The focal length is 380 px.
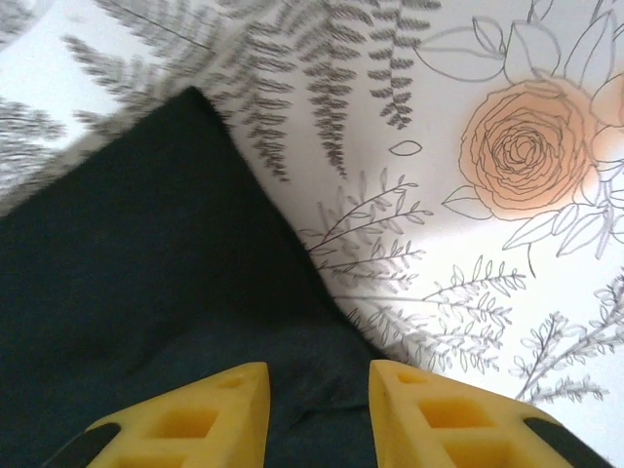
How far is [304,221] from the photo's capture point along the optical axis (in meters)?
0.122

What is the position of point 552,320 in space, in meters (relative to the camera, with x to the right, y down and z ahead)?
(0.079, 0.029, 0.126)

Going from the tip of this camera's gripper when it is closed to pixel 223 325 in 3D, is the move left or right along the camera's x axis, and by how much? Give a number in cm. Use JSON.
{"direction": "left", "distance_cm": 3.1}

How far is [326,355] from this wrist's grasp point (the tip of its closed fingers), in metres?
0.036

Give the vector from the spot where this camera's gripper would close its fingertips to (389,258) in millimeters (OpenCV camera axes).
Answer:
(23, -27, 30)

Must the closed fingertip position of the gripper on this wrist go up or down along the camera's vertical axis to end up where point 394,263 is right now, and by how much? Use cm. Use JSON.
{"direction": "up", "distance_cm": 2.6}

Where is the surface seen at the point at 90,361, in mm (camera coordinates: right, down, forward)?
(-77, 44, 129)

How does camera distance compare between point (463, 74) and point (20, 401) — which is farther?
point (20, 401)

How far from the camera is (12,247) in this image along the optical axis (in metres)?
0.121

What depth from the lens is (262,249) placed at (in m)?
0.122

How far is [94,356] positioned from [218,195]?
0.071 m

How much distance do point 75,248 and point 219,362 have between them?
6.0 cm

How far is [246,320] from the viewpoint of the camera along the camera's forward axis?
0.413 ft

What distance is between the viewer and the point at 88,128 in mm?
118

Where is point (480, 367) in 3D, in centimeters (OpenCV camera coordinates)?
(5.8, 4.6, 13.2)

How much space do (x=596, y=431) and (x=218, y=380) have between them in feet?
0.458

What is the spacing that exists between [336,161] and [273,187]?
0.070 ft

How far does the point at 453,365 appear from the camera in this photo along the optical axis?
132 mm

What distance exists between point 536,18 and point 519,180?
45mm

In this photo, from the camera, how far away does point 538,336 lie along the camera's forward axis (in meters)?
0.128

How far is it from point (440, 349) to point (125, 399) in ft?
0.364

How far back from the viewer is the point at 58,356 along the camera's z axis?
0.420 ft

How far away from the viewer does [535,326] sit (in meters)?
0.127
